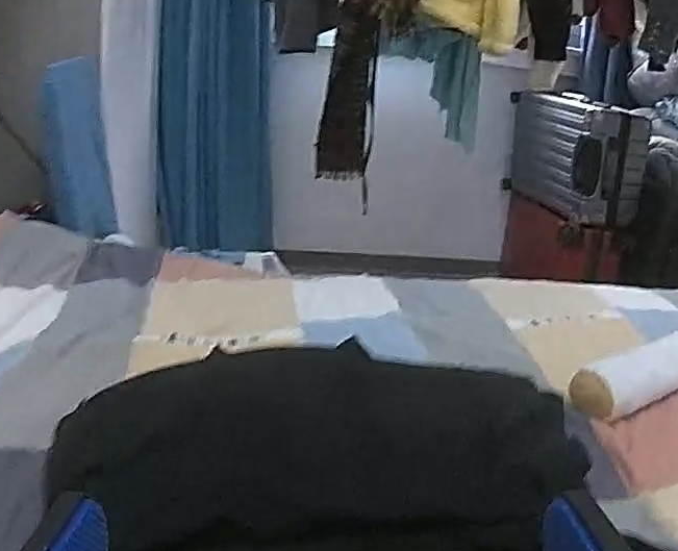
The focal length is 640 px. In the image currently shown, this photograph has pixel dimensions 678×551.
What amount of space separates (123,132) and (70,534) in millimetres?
1795

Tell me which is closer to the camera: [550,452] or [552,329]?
[550,452]

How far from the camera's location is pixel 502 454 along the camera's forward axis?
51.0cm

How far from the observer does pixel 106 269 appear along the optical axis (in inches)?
42.34

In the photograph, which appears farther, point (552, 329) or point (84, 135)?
point (84, 135)

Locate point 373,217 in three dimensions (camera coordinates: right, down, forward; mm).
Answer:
(142, -241, 2646)

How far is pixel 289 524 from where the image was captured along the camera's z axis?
16.76 inches

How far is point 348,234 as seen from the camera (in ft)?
8.717

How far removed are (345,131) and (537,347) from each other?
2.939 feet

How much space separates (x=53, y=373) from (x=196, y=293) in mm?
307

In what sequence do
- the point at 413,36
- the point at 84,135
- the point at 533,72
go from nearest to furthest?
the point at 84,135 → the point at 533,72 → the point at 413,36

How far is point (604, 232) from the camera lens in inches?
82.53

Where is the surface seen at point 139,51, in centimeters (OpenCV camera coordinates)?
(-60.3, -69.0, 180.7)

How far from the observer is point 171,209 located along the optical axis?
2363mm

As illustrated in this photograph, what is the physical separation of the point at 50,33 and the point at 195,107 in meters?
0.848

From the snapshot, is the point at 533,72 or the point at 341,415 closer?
the point at 341,415

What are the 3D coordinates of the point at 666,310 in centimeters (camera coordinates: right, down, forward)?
(62.8, 5.9, 111.8)

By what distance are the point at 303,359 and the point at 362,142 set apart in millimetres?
1208

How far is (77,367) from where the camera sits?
78.8cm

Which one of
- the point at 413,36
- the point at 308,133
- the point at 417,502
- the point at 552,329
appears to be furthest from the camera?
the point at 308,133

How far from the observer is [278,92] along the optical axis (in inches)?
93.54

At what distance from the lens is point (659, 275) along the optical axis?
2.066 m

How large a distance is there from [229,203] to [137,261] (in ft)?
4.344
